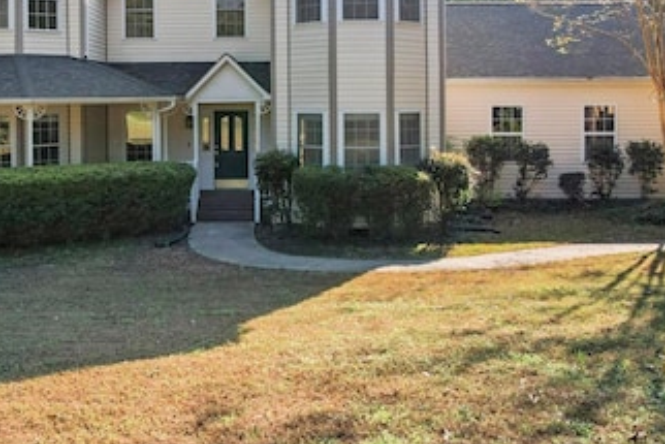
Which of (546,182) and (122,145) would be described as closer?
(122,145)

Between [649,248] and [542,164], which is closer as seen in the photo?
[649,248]

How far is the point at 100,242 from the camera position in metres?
14.6

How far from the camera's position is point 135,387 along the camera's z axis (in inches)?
240

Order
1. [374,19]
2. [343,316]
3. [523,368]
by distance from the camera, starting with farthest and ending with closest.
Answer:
[374,19] > [343,316] > [523,368]

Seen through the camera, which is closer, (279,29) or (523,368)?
(523,368)

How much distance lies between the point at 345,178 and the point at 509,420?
30.7 feet

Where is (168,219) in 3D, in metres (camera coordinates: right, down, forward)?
(-3.47, -0.05, 15.63)

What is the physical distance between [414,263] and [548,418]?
7740mm

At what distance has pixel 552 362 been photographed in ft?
22.6

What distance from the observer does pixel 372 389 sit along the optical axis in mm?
6060

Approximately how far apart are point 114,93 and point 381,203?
632 cm

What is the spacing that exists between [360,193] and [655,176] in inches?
418

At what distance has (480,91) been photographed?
21853 mm

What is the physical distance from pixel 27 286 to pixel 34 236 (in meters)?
3.36

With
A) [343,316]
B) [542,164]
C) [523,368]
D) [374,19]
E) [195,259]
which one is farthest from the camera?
[542,164]

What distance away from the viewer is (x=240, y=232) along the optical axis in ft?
52.3

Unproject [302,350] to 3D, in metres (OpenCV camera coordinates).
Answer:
(-0.31, 1.23, 7.35)

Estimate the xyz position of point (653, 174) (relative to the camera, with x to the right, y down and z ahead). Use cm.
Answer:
(854, -131, 2125)

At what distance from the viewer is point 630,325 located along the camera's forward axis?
843cm

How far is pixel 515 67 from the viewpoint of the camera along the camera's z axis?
22.0 m

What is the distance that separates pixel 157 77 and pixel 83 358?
12612 mm

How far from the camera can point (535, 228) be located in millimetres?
17117
